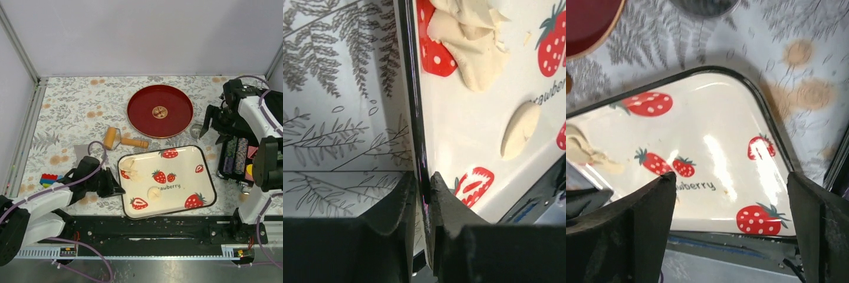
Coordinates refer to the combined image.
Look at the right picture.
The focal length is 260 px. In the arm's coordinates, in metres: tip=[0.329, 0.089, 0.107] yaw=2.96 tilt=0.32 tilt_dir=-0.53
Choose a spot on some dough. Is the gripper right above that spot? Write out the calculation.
Dough: at (578, 148)
Going straight down, the gripper lands at: (768, 85)
Offset right in the image ≈ -0.271 m
Offset up in the image ≈ -0.145 m
Image right, in the arm's axes = (cos(yaw), sin(yaw)) = (cos(2.96), sin(2.96)) = (-0.984, 0.181)
Image up, in the arm's axes = (-sin(yaw), cos(yaw)) = (-0.181, -0.984)
Move = offset right · image right + offset up · image up = -0.271 · (-0.984, 0.181) + (-0.145) · (-0.181, -0.984) = (0.293, 0.094) m
Target = tip + move = (0.329, 0.089) + (0.293, 0.094) = (0.622, 0.183) m
Length of the move = √(0.293² + 0.094²) = 0.308 m
Lined up (within 0.02 m)? 0.308 ≥ 0.02, so no
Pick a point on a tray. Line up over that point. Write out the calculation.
Tray: at (716, 130)
Going straight down, the gripper lands at: (768, 85)
Offset right in the image ≈ -0.051 m
Offset up in the image ≈ -0.062 m
Image right, in the arm's axes = (cos(yaw), sin(yaw)) = (cos(2.96), sin(2.96)) = (-0.984, 0.181)
Image up, in the arm's axes = (-sin(yaw), cos(yaw)) = (-0.181, -0.984)
Move = offset right · image right + offset up · image up = -0.051 · (-0.984, 0.181) + (-0.062) · (-0.181, -0.984) = (0.061, 0.052) m
Target = tip + move = (0.329, 0.089) + (0.061, 0.052) = (0.390, 0.141) m
Length of the move = √(0.061² + 0.052²) = 0.080 m
Lined up before moving (within 0.02 m)? 0.080 ≥ 0.02, so no
